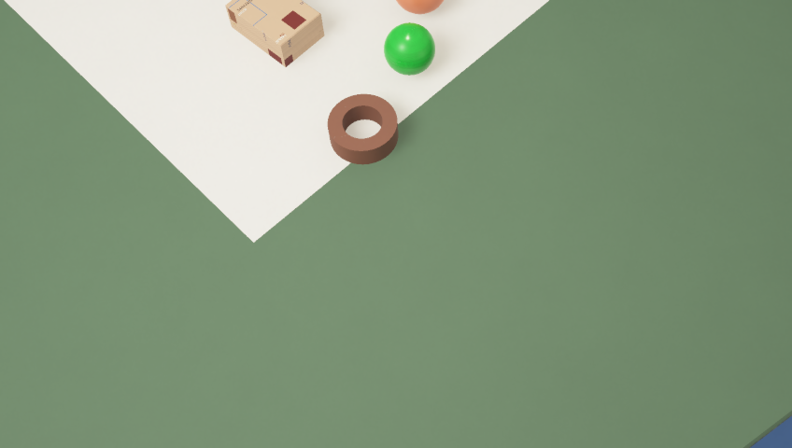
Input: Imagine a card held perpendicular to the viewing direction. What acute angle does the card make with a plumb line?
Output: 61 deg
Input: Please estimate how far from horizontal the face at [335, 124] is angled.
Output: 0 deg
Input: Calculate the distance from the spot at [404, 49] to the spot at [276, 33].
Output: 0.110 m
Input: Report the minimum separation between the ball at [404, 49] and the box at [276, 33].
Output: 0.061 m
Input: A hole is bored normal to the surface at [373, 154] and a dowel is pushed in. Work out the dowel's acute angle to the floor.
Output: 1 deg
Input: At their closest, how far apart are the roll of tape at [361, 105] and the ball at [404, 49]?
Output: 0.031 m
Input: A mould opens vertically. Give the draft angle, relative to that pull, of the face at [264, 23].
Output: 90 deg
